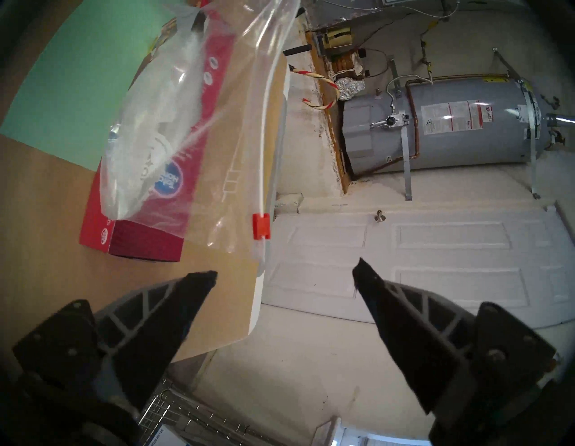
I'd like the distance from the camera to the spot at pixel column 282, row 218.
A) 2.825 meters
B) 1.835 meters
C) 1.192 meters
B
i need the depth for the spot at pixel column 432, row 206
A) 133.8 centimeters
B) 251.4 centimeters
A
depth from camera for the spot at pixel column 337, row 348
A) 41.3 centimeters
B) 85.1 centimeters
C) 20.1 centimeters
B
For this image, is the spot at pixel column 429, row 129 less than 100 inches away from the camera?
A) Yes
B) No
A
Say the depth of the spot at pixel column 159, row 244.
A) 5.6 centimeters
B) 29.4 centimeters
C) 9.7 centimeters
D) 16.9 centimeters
D
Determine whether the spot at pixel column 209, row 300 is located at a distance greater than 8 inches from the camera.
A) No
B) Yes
B
